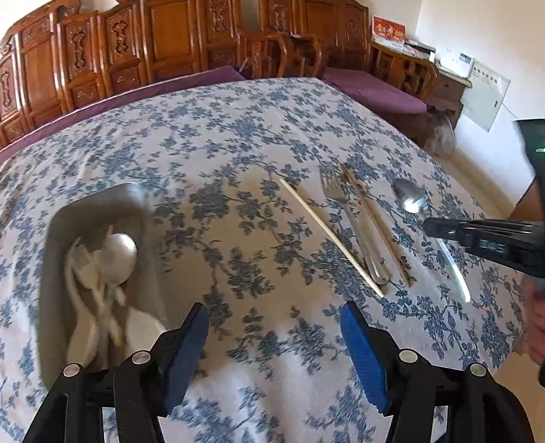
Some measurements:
Say the depth of the spot at pixel column 203, row 329. 11.2 cm.
quick check: the spot at pixel column 421, row 43 or the spot at pixel column 286, row 297 closer to cam? The spot at pixel column 286, row 297.
Find the distance between the spot at pixel column 489, row 324 and the camera. 20.5 cm.
please estimate depth for the spot at pixel column 331, row 409 16.0 cm.
